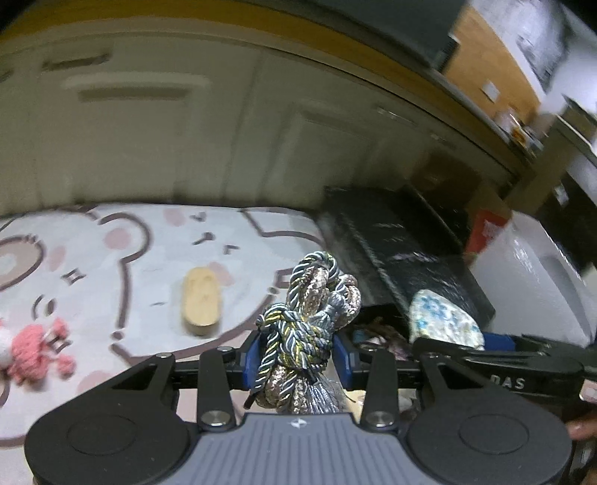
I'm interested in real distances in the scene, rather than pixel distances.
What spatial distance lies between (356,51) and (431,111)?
0.237m

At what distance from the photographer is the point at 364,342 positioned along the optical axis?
34.2 centimetres

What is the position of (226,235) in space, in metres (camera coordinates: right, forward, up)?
(-0.118, 0.447, 0.060)

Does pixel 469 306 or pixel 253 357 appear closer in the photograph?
pixel 253 357

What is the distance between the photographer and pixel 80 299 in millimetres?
275

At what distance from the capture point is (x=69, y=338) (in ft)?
0.779

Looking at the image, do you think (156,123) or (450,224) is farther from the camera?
(450,224)

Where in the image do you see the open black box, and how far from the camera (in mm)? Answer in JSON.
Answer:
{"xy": [381, 325], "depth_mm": 366}

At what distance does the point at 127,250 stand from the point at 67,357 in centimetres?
18.4

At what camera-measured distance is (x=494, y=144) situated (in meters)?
0.566

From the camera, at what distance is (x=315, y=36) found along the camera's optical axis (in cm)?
27.3

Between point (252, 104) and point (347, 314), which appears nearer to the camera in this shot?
point (347, 314)

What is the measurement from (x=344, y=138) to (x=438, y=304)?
14.56 inches

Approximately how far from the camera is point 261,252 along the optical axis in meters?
0.450

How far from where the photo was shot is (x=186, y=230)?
1.373 feet

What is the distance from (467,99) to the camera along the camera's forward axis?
41.7cm

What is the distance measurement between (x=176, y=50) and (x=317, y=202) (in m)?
0.406

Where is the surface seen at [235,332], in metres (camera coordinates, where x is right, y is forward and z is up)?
(-0.077, 0.335, -0.076)
